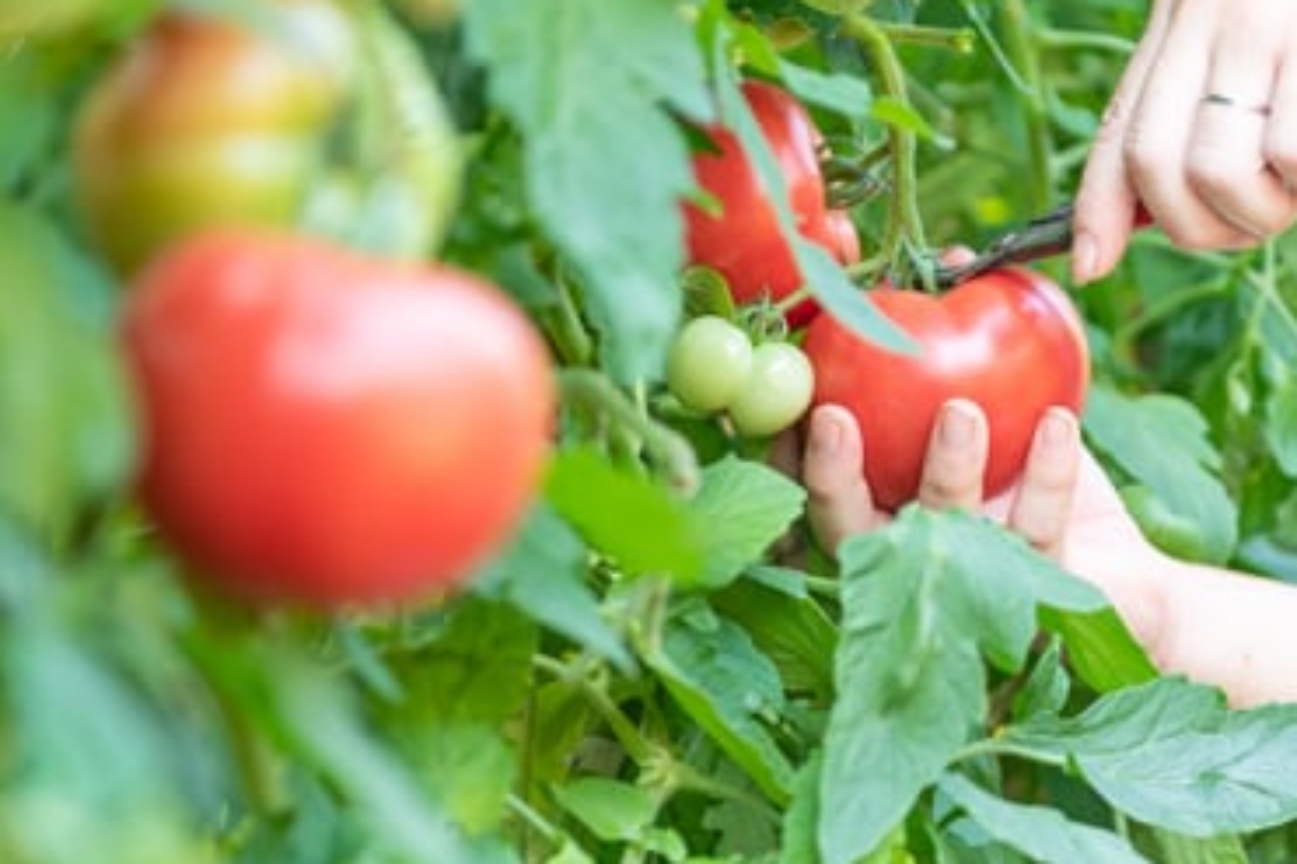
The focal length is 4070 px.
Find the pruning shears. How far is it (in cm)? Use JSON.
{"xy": [1061, 222], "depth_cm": 140.4}
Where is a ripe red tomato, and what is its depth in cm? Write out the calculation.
Location: (330, 418)
Endpoints: (127, 355), (536, 480)
Apparent span = √((536 − 127)² + (480 − 355)²) = 428 px
True span ≈ 8.2 cm
Distance from the camera = focal length × true span ÷ apparent span = 4070 × 8.2 ÷ 428 = 78.0 cm
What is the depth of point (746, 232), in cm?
123.4
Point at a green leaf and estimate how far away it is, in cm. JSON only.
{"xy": [585, 92], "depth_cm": 90.6}
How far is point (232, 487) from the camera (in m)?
0.780
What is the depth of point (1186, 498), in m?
1.579
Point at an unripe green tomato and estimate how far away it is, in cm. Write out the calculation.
Location: (211, 124)
Endpoints: (85, 218), (347, 19)
Apparent span = √((347 − 85)² + (218 − 19)²) = 329 px
True span ≈ 6.5 cm
Distance from the camera = focal length × true span ÷ apparent span = 4070 × 6.5 ÷ 329 = 80.4 cm
